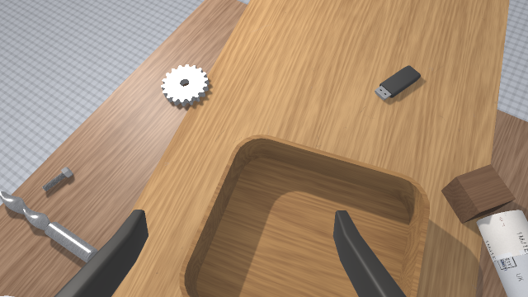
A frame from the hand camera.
<question>Quick one: gripper-relative move to the drill bit, all three components?</question>
<answer>It needs 17.3 cm left, 9.5 cm down and 12.4 cm forward.</answer>
<question>Which side would I find the plug on relative to my fingers, left or right?</question>
<answer>Right, as far as I can tell.</answer>
<question>Lining up with the battery — what's the left/right and up/down move for the gripper?</question>
<answer>18.9 cm right and 8.2 cm down in the tool frame.</answer>
<question>How far would the fingers have to move in a straight line to touch the tray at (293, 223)?</question>
<answer>I'd put it at 15.8 cm.</answer>
<question>Point (487, 272): lateral and vertical shift needed to align the TCP?</question>
<answer>Correction is 18.6 cm right and 11.2 cm down.</answer>
